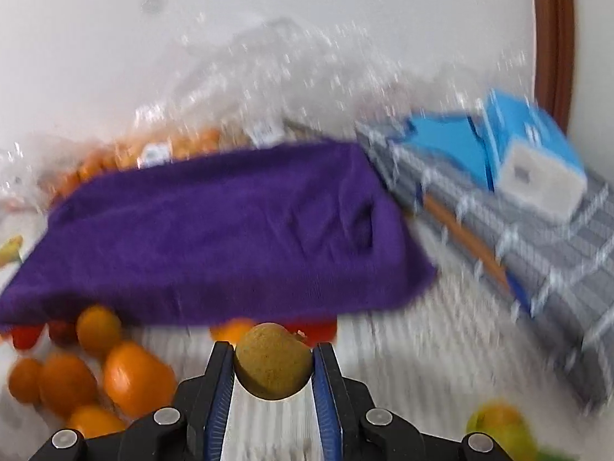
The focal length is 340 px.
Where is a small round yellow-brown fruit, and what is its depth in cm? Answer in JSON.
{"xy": [273, 367], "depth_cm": 10.6}
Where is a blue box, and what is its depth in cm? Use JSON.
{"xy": [537, 155], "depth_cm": 20.6}
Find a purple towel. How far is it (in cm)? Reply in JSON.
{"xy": [211, 243], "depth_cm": 29.2}
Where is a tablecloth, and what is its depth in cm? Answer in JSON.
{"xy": [404, 387], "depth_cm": 17.3}
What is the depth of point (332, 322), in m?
0.217
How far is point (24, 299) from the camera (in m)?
0.228
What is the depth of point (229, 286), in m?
0.208
